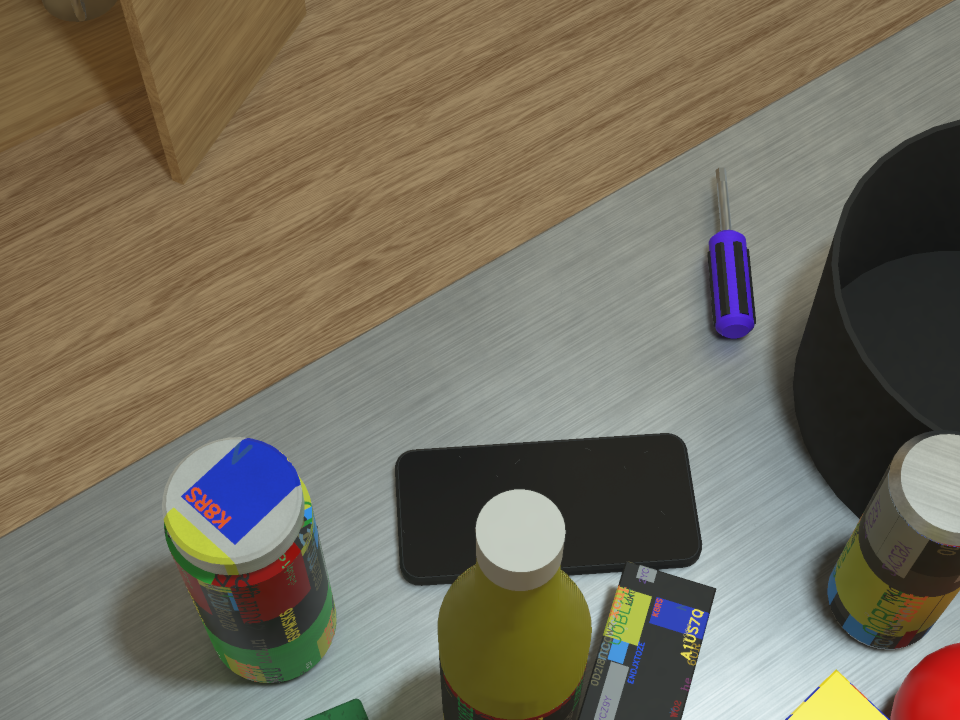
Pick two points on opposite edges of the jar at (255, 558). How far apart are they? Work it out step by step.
Physical size ≈ 5.8 cm
Opposite edges: (181, 576), (320, 544)
Size in pixels = √((320 − 181)² + (576 − 544)²) = 143 px
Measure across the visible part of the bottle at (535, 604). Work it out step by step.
Physical size ≈ 5.6 cm
Opposite edges: (441, 604), (587, 604)
Size in pixels = 587 − 441 = 146 px
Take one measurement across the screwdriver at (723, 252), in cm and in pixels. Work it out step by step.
Physical size ≈ 2.2 cm
Opposite edges: (708, 254), (748, 250)
Size in pixels = √((748 − 708)² + (254 − 250)²) = 40 px
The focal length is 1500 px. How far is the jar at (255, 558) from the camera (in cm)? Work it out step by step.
Depth = focal length × physical size / size in pixels = 1500 × 5.8 / 143 = 60.8 cm
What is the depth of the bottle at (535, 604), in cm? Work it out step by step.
Depth = focal length × physical size / size in pixels = 1500 × 5.6 / 146 = 57.5 cm
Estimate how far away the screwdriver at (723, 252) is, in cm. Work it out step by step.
Depth = focal length × physical size / size in pixels = 1500 × 2.2 / 40 = 82.5 cm
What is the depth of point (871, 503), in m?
0.652
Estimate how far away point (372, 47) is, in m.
1.715
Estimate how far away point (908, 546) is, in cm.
62.4
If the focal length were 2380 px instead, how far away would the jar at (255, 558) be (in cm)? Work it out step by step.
Depth = focal length × physical size / size in pixels = 2380 × 5.8 / 143 = 96.5 cm
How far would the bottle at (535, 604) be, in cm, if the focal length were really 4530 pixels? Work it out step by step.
Depth = focal length × physical size / size in pixels = 4530 × 5.6 / 146 = 173.8 cm
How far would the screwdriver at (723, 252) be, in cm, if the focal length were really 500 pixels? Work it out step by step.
Depth = focal length × physical size / size in pixels = 500 × 2.2 / 40 = 27.5 cm
